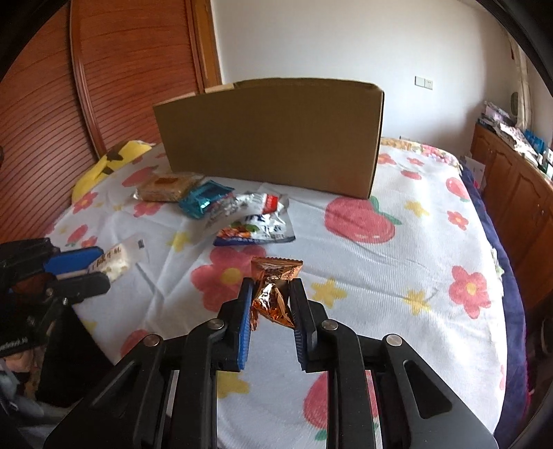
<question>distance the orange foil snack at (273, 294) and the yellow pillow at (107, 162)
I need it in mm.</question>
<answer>About 794 mm, straight-line.</answer>
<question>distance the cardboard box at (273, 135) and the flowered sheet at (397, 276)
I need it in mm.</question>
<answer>About 184 mm, straight-line.</answer>
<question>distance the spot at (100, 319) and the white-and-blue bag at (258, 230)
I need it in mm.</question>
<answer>About 167 mm, straight-line.</answer>
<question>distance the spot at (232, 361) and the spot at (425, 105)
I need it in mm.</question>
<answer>About 2093 mm, straight-line.</answer>
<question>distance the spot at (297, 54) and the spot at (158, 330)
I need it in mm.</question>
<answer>About 2087 mm, straight-line.</answer>
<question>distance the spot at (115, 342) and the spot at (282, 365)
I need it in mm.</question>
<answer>About 129 mm, straight-line.</answer>
